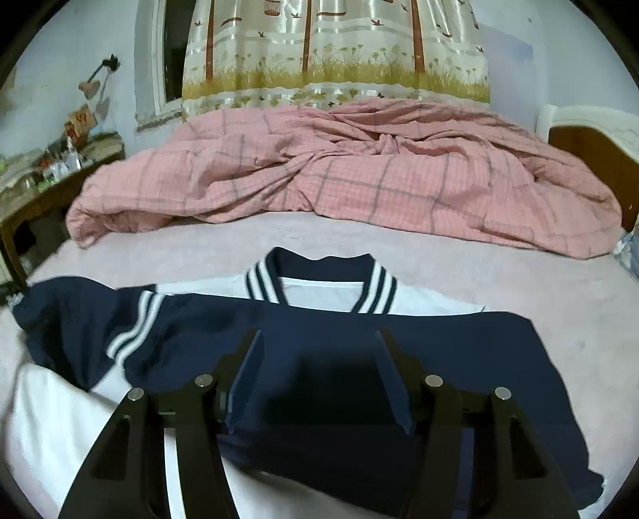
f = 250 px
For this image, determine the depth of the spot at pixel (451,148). roughly 400 millimetres
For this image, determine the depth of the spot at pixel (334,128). roughly 559 millimetres
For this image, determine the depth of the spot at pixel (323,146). roughly 516 millimetres
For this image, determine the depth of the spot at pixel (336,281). roughly 307 millimetres
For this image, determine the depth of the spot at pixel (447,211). roughly 389 millimetres
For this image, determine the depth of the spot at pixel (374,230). roughly 409 millimetres
